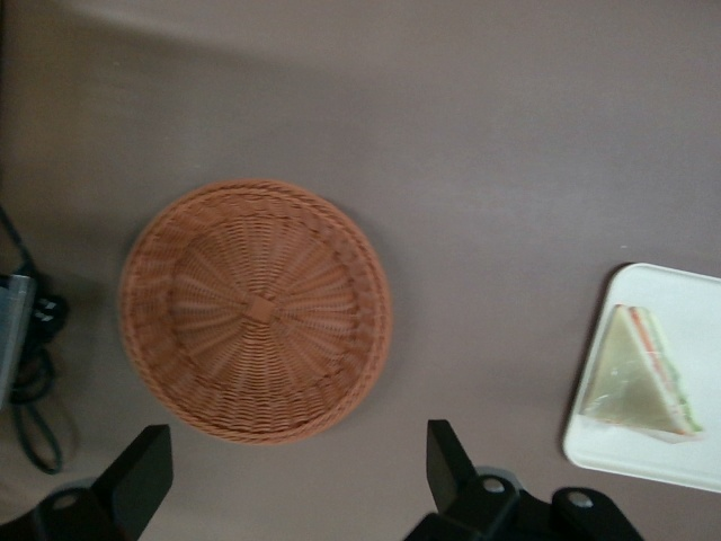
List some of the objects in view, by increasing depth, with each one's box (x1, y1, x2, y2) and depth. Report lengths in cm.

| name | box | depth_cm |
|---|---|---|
| round wicker basket | [121, 179, 392, 444] | 50.6 |
| white tray | [563, 264, 721, 493] | 52.1 |
| wrapped triangle sandwich | [581, 304, 702, 442] | 53.4 |

